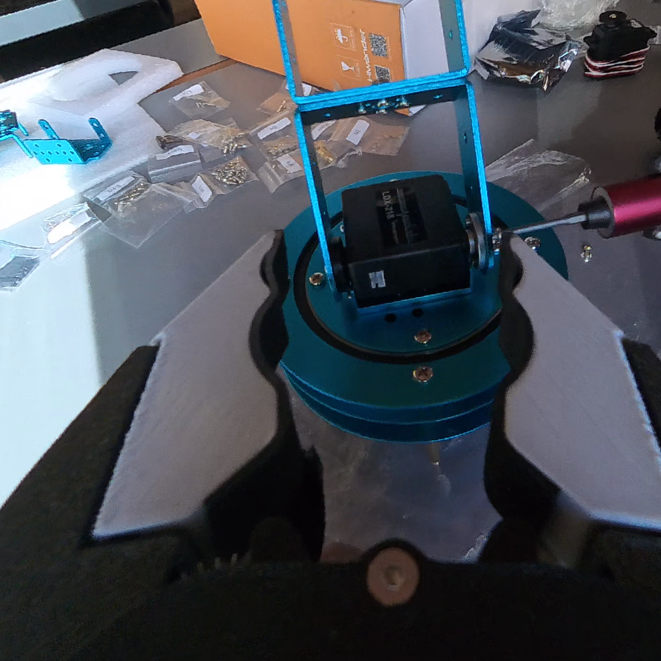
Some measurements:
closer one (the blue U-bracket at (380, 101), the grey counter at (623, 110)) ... the blue U-bracket
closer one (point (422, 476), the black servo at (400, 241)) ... the black servo at (400, 241)
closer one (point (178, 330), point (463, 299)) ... point (178, 330)
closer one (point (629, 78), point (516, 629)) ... point (516, 629)
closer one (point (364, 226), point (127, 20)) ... point (364, 226)
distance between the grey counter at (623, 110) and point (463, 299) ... 0.293 m
